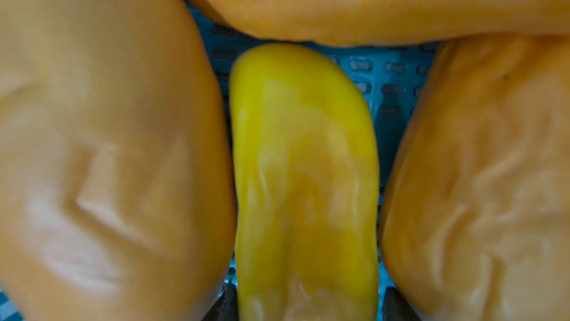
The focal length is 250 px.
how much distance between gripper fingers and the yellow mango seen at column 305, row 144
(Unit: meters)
0.058
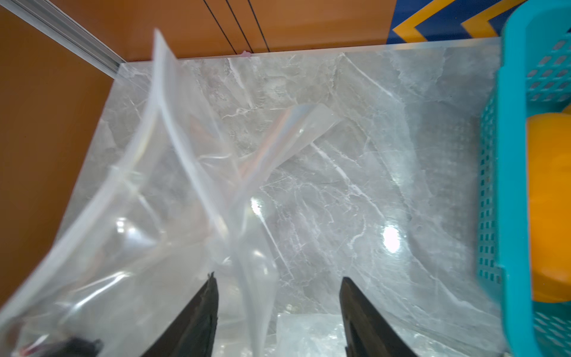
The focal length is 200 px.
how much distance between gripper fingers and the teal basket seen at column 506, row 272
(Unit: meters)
0.147
